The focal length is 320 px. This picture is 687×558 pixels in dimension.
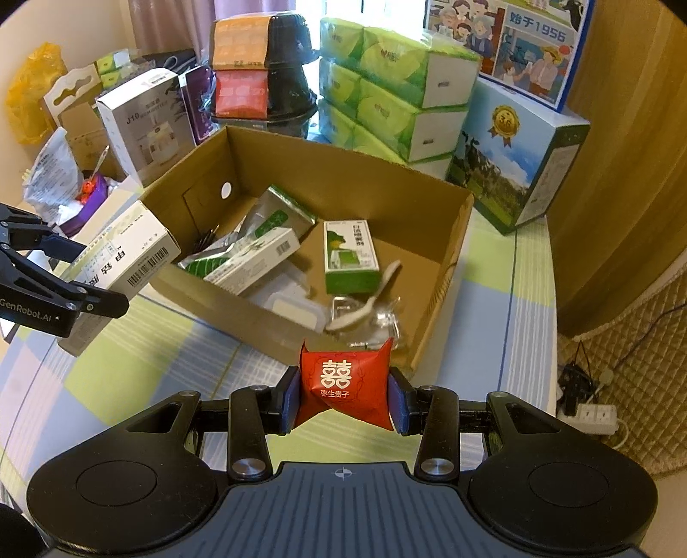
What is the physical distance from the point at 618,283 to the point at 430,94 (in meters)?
0.729

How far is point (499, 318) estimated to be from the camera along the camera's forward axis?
14.77 inches

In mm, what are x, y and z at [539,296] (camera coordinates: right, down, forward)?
(277, -1, 393)

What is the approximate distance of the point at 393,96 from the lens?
34.9cm

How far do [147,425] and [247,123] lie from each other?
0.527 m

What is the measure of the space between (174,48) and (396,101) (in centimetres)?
163.5

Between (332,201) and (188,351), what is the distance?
0.864 feet

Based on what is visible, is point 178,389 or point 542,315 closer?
point 178,389

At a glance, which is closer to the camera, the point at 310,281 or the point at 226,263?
the point at 226,263

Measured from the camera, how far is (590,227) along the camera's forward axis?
53.9cm

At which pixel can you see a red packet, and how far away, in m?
[341,380], 0.130 m

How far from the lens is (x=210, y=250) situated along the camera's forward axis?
372mm

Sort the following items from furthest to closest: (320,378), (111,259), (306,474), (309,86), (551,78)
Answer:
(309,86) > (551,78) > (111,259) > (320,378) > (306,474)

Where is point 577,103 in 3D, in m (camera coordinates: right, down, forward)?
(0.393, -0.324, 0.354)

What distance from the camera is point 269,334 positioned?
0.270m

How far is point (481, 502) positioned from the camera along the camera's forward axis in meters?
0.044

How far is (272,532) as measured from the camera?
40mm

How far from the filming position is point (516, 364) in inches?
13.46
